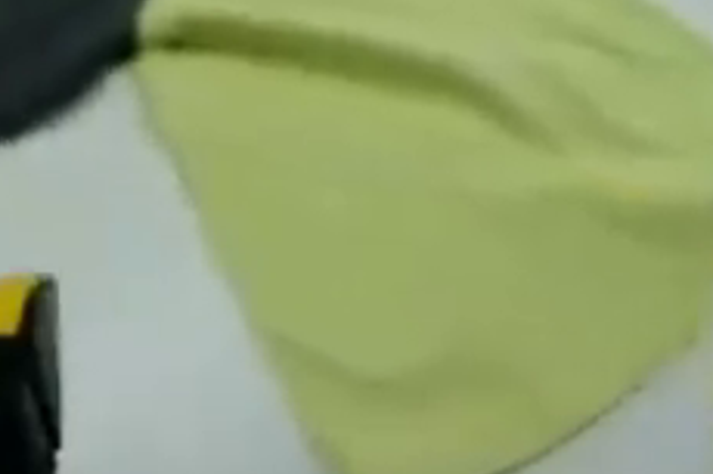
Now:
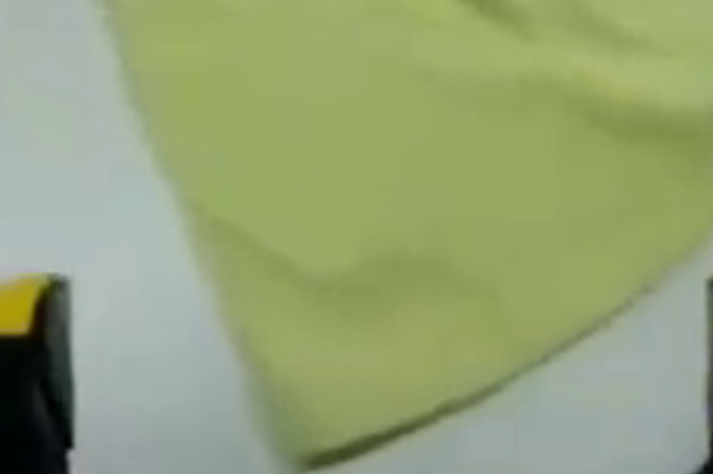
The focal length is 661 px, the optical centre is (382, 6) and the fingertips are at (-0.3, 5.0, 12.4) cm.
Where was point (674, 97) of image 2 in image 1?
[679, 192]
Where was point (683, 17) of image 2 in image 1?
[687, 112]
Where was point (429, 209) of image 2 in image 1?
[466, 313]
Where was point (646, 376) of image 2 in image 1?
[667, 441]
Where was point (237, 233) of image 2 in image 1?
[298, 345]
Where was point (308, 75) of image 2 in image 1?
[353, 204]
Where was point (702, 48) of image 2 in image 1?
[705, 140]
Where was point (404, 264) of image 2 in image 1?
[445, 362]
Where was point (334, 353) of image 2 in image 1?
[391, 438]
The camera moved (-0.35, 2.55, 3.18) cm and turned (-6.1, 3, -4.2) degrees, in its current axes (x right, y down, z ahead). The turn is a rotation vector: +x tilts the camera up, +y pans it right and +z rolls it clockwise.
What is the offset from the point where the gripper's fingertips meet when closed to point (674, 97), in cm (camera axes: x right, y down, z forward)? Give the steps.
Match in image 1: (679, 192)
Lens distortion: too large to triangulate
Estimated depth ≈ 26.1 cm
Right of the camera ≈ 12.5 cm
Down from the camera ≈ 3.9 cm
From the fingertips = (right, down, depth) - fingertips = (12.5, 3.9, 26.1) - (-0.3, 5.0, 12.4) = (12.8, -1.1, 13.7) cm
If I closed now, would that point be between the fingertips? no
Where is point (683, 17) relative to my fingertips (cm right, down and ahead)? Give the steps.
Match in image 1: (687, 112)
Lens distortion: too large to triangulate
Estimated depth ≈ 30.5 cm
Right of the camera ≈ 15.0 cm
Down from the camera ≈ 0.5 cm
From the fingertips = (right, down, depth) - fingertips = (15.0, 0.5, 30.5) - (-0.3, 5.0, 12.4) = (15.3, -4.5, 18.1) cm
If I closed now, would that point be between the fingertips? no
